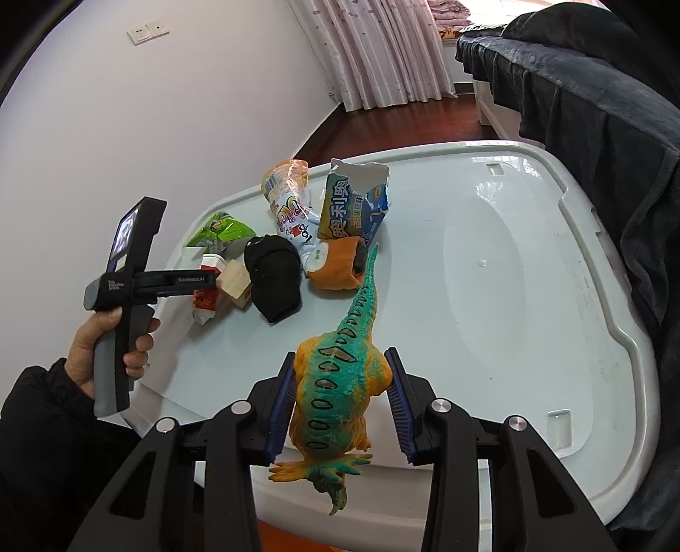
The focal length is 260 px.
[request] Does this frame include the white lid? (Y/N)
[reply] Y
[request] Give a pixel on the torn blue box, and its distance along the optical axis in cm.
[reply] x=353, y=208, 21.4 cm
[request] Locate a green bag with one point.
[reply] x=221, y=229
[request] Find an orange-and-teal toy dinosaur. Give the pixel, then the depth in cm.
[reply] x=340, y=370, 8.5 cm
